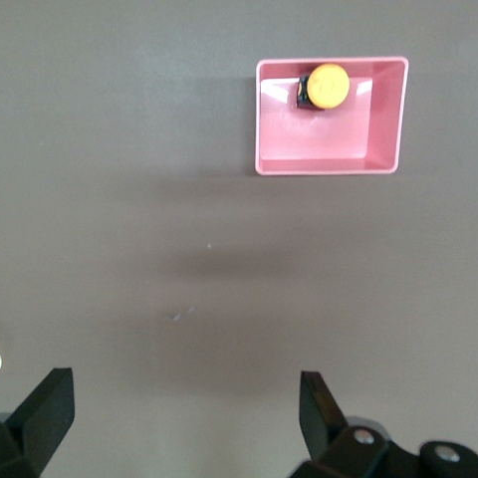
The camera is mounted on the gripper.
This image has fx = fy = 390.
Query: As seen in the picture, which way should the gripper move horizontally to close the gap between itself and the pink bin near (354, 138)?
Result: Right.
Query: Moving left or right — which one takes the gripper away from the yellow cap near (329, 84)?
Result: Left.
